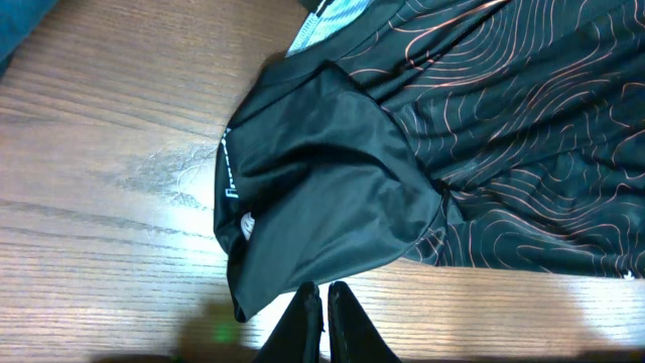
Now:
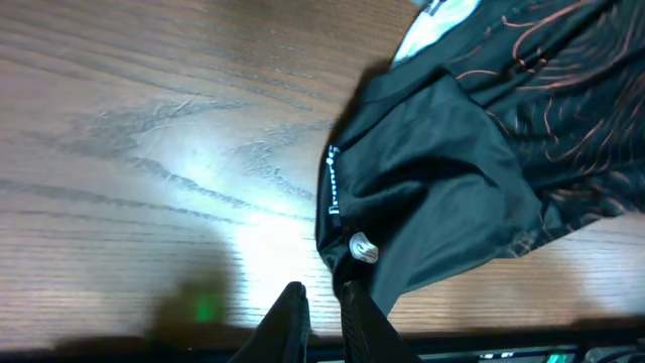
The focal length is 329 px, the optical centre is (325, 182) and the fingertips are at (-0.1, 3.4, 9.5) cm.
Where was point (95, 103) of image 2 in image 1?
[146, 147]
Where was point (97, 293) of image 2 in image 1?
[132, 312]
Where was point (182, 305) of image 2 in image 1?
[205, 325]
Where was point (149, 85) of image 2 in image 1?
[190, 133]
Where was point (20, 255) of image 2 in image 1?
[73, 275]
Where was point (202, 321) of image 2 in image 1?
[221, 341]
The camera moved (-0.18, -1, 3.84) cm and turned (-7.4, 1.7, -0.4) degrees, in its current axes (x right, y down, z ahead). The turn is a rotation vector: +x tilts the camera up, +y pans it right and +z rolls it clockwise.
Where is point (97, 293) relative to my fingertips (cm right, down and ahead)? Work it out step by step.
Same point in image 1: (132, 312)
Lens distortion: small
Corrected for the turn = (132, 312) rotated by (7.4, -1.7, 0.4) degrees = (126, 265)
Parallax in x = 126 - 97 = 29 px
Pixels from centre = 126 - 325 = -199 px
Depth = (focal length * move right - pixels from centre * move ahead) / parallax = (329 * (-0.18) - (-199) * 3.84) / 29 = (-59.22 - (-764.16)) / 29 = 704.94 / 29 = 24.3 cm
Right of the camera: about -17.1 cm
Down from the camera: about 8.4 cm
Offset = (right, down, depth) - fingertips = (-17.1, 8.4, 24.3) - (-0.1, 3.4, 9.5) = (-17.0, 5.0, 14.8) cm
Would the fingertips close on that exact spot? no
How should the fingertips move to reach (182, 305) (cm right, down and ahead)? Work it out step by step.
Same point in image 1: (205, 325)
Lens distortion: small
Corrected for the turn = (205, 325) rotated by (7.4, -1.7, 0.4) degrees = (199, 277)
Parallax in y = 277 - 305 = -28 px
Pixels from centre = 277 - 182 = 95 px
Depth = (focal length * move down - pixels from centre * move ahead) / parallax = (329 * (-1) - 95 * 3.84) / (-28) = (-329 - 364.8) / (-28) = -693.8 / (-28) = 24.8 cm
Right of the camera = (x - centre x) * depth / focal length = (182 - 325) * 24.8 / 329 = -10.8 cm
Down from the camera = (y - centre y) * depth / focal length = (305 - 182) * 24.8 / 329 = 9.3 cm
Offset = (right, down, depth) - fingertips = (-10.8, 9.3, 24.8) - (-0.1, 3.4, 9.5) = (-10.7, 5.9, 15.3) cm
Would the fingertips close on that exact spot? no
